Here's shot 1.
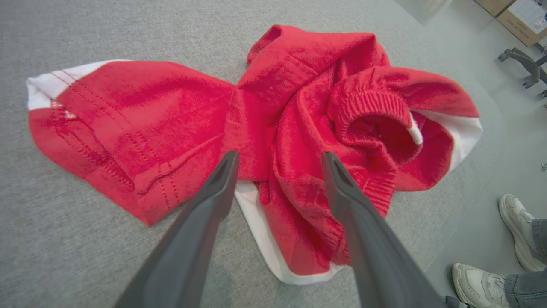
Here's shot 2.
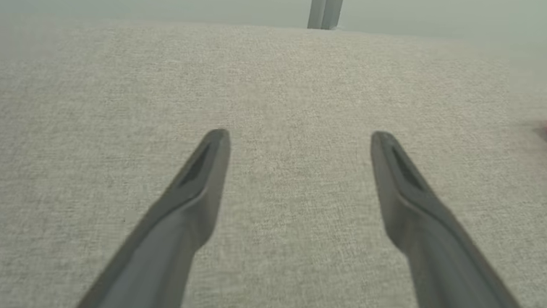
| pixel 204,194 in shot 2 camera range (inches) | 3.3 |
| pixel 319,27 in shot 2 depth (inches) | 29.1 |
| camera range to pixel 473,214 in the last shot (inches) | 8.1 |
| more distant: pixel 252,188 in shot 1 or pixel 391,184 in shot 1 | pixel 252,188 in shot 1 |
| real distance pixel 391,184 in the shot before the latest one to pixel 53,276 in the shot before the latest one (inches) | 7.3 |
